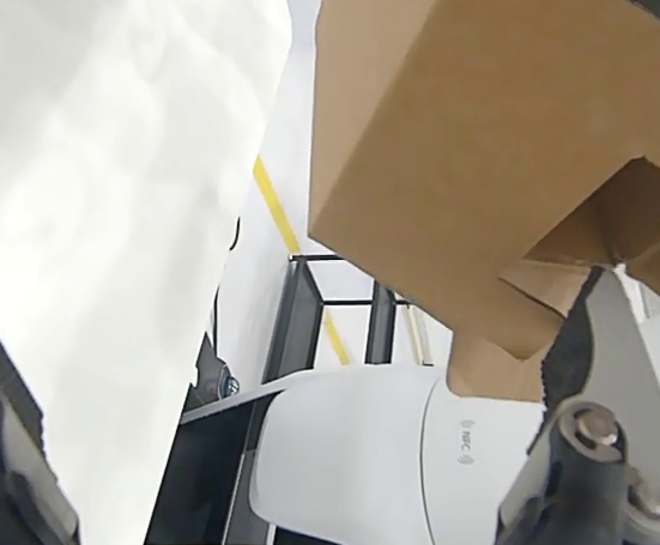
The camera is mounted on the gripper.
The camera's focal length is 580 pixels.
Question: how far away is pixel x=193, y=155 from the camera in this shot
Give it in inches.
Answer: 17.6 inches

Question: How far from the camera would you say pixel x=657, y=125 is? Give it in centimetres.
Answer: 9.3 centimetres

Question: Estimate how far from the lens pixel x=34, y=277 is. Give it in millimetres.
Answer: 273 millimetres

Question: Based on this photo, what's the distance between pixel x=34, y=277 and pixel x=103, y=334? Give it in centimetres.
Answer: 6.9 centimetres

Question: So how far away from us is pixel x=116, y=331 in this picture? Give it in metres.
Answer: 0.343 metres

